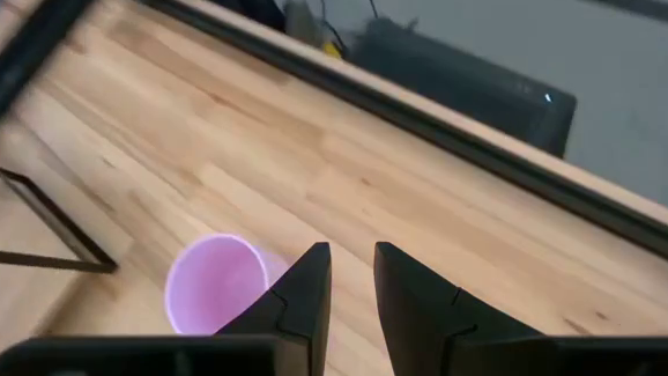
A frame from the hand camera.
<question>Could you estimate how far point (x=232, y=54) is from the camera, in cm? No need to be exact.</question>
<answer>46 cm</answer>
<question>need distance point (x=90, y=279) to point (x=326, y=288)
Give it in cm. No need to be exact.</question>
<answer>43 cm</answer>
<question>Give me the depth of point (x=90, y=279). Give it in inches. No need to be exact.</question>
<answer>16 in</answer>
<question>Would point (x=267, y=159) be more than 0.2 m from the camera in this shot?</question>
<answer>yes</answer>
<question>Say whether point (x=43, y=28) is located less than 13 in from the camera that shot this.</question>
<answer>no</answer>
